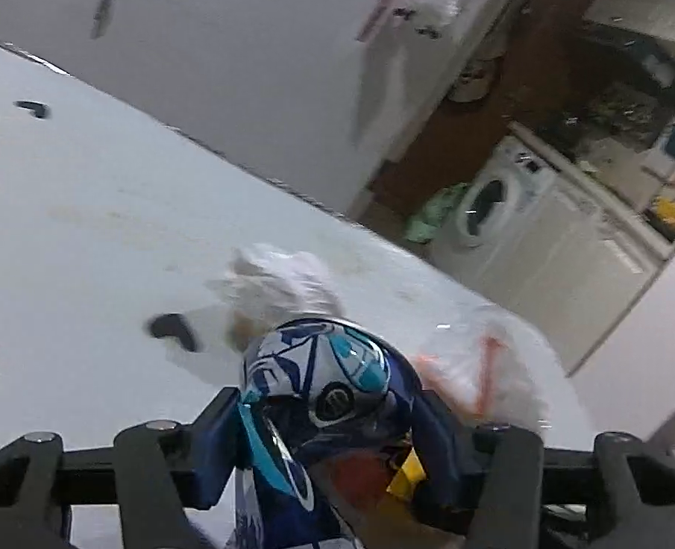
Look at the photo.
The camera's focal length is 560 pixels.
Prompt: Could you figure out which of pixel (542, 459) and pixel (630, 215) is farther away? Tell me briefly.
Response: Pixel (630, 215) is farther.

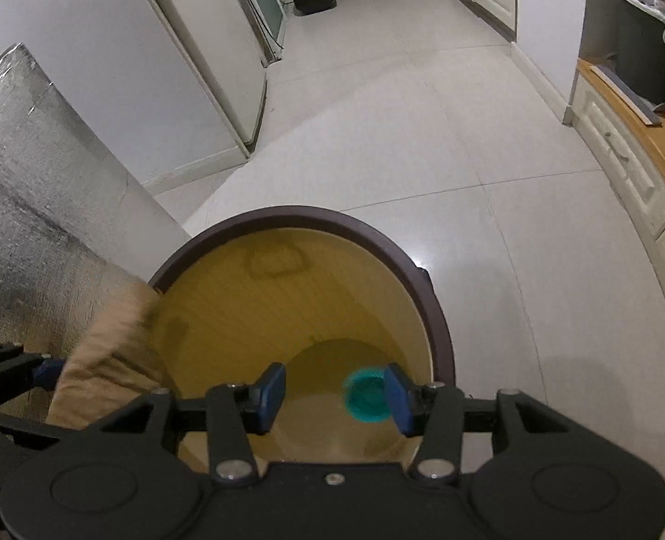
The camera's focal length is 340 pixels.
Prompt: Could you figure out which of pixel (249, 107) and pixel (582, 180) is farther away? Tell me briefly.
Response: Pixel (249, 107) is farther.

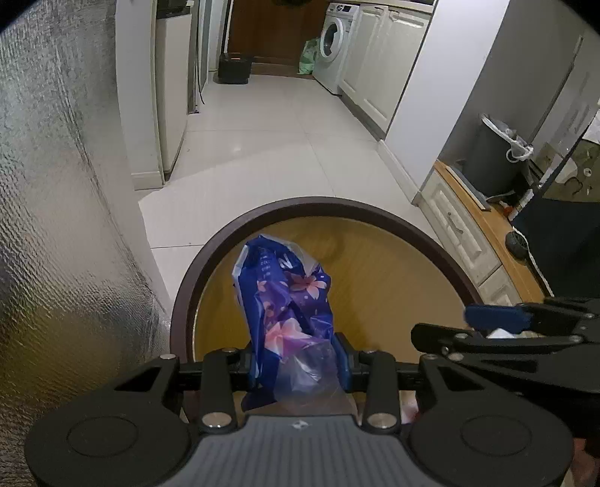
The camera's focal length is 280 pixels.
Prompt: Could you figure out which of pixel (459, 194) and pixel (100, 168) is farther away? Tell me briefly.
Response: Pixel (459, 194) is farther.

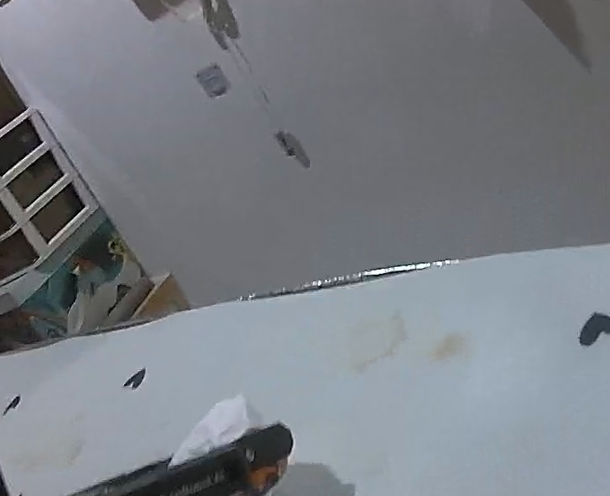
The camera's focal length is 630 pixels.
Prompt: Could you figure out which of pixel (178, 224) and pixel (446, 27) is farther away? Tell me briefly.
Response: Pixel (178, 224) is farther.

